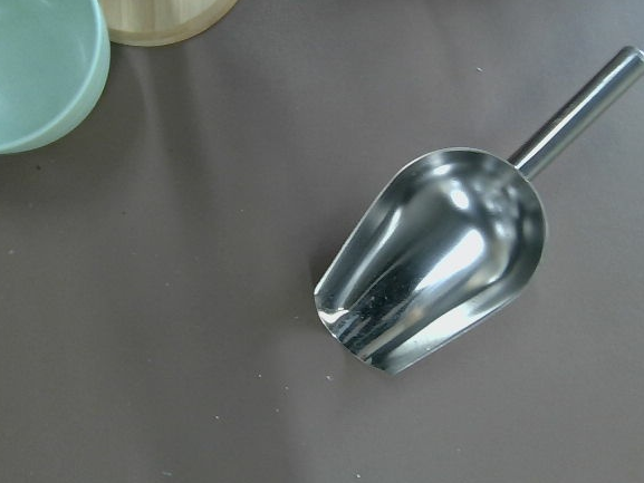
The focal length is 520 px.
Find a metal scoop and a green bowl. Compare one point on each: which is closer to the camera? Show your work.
Metal scoop: pixel (444, 249), depth ≈ 30.6 cm
Green bowl: pixel (38, 40), depth ≈ 34.0 cm
Depths: 30.6 < 34.0
Answer: metal scoop
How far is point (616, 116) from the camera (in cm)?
33.7
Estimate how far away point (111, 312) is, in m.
0.33
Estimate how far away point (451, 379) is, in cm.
32.6
